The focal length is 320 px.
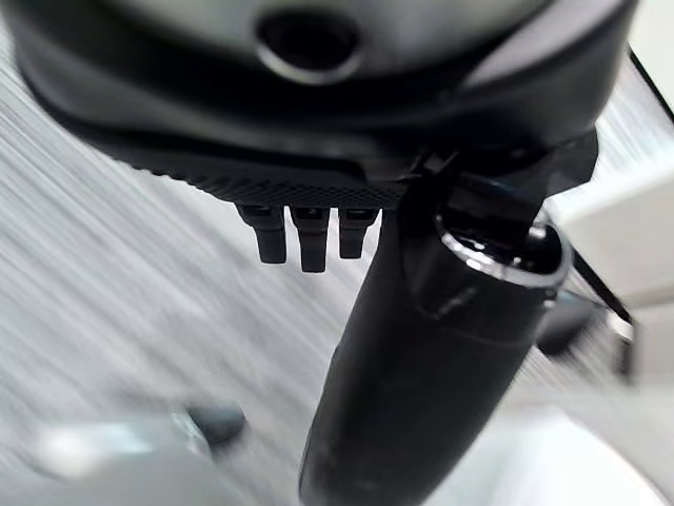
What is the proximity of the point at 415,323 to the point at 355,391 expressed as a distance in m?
0.024

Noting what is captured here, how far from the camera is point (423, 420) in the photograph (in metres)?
0.070

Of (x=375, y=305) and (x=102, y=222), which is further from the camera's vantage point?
(x=102, y=222)

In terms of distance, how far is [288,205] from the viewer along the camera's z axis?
82 millimetres

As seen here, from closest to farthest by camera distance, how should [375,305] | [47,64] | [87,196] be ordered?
[47,64], [375,305], [87,196]

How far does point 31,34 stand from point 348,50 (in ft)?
0.132

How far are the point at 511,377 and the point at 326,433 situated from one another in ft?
0.161

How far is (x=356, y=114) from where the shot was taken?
1.94 inches

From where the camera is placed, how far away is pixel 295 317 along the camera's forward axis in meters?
0.598

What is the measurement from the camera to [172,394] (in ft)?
1.601

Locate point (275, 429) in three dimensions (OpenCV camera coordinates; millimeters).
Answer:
(-127, 273, 532)

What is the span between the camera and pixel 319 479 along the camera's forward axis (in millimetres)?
93

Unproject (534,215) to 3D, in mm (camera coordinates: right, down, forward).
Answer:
(36, -10, 62)

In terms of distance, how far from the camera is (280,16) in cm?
3.9

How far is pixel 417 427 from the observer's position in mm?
71

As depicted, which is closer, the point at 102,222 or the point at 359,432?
the point at 359,432

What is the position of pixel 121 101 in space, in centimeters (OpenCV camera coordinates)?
(-3.3, -2.4, 4.7)

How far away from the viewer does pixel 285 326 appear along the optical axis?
58.8 centimetres

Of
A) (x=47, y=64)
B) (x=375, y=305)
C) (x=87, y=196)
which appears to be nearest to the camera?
(x=47, y=64)

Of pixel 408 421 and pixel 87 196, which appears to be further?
pixel 87 196

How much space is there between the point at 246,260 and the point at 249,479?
0.353 m

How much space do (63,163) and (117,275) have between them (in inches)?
7.86
